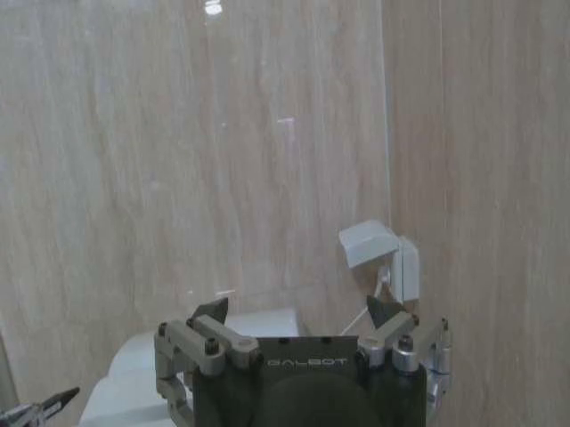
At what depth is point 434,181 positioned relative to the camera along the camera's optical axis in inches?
21.00

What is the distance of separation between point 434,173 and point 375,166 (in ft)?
0.724

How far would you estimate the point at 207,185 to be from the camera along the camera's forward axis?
73.7 centimetres

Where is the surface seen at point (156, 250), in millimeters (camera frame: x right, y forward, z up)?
(-341, 758, -71)

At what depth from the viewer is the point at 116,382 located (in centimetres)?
55.0

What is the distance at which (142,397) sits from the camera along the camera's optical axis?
51.3 cm

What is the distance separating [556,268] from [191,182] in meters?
0.691

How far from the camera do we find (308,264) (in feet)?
2.542

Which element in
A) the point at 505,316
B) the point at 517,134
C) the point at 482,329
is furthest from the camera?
the point at 482,329

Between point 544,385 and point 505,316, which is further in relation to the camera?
point 505,316

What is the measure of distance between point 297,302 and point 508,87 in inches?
22.86

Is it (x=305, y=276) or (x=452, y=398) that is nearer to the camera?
(x=452, y=398)

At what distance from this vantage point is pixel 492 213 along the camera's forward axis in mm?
392

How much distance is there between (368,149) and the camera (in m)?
0.738

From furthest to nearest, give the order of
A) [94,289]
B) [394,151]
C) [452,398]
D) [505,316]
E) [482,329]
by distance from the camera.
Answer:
[94,289] > [394,151] > [452,398] > [482,329] > [505,316]

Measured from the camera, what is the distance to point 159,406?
1.614 feet

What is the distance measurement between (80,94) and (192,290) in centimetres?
45.4

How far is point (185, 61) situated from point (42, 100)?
0.361 metres

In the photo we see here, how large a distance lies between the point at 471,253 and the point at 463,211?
5.2 cm

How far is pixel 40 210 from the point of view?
0.737 meters

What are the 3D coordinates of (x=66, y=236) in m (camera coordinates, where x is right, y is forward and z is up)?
(-0.571, 0.747, -0.044)

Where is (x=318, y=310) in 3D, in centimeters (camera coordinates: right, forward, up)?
(8.8, 79.0, -19.8)

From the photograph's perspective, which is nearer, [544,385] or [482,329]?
[544,385]
